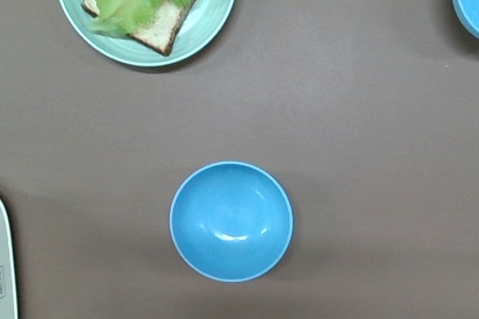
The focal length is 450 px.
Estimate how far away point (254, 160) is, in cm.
53.4
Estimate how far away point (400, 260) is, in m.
0.553
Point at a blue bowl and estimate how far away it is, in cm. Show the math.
Position in the image: (230, 212)
Endpoints: (170, 221), (292, 221)
Span in the image = 292 - 170 = 122 px
Physical span ≈ 13.6 cm
Depth = focal length * physical span / span in the image = 450 * 13.6 / 122 = 50.2 cm
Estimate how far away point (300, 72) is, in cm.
51.7
